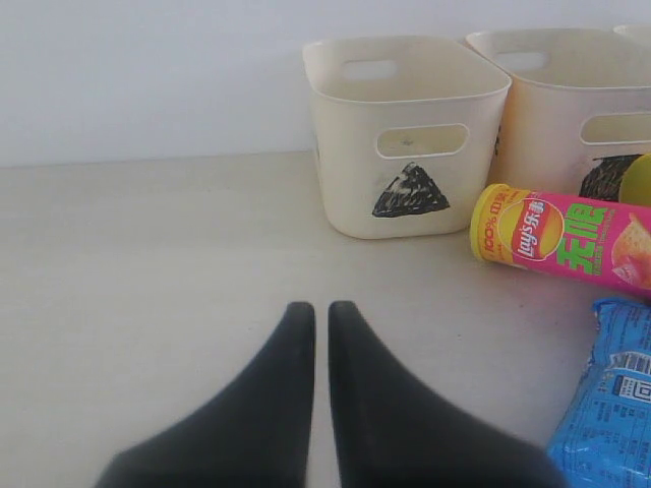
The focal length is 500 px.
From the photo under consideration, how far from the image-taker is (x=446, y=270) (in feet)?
1.470

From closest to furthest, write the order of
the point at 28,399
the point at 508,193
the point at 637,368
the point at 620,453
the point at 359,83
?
the point at 620,453 < the point at 637,368 < the point at 28,399 < the point at 508,193 < the point at 359,83

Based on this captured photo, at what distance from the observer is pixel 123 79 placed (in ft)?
2.045

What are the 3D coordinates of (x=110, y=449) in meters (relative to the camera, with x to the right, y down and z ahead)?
(-0.129, 0.138, 0.306)

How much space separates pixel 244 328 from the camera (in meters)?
0.390

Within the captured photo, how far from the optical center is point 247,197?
57.9 cm

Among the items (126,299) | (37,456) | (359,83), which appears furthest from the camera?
(359,83)

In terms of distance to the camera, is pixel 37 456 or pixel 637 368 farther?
pixel 37 456

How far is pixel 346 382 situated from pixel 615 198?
0.477 metres

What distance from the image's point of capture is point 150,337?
1.268 ft

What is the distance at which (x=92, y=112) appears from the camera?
64.2 centimetres

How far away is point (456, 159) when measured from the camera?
440 mm

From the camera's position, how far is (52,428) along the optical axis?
319 mm

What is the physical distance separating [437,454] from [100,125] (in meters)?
0.685

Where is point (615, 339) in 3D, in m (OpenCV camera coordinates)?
(0.170, 0.068, 0.294)

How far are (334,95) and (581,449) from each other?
49.4 cm

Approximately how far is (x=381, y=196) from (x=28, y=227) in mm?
373

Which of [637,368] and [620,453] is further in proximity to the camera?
[637,368]

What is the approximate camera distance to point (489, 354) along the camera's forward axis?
1.188ft

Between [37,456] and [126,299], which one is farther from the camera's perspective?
[126,299]

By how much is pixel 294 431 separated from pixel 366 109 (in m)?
0.359

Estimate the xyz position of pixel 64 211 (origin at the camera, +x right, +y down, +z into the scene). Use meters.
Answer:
(-0.287, -0.010, 0.560)

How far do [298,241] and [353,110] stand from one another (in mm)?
150
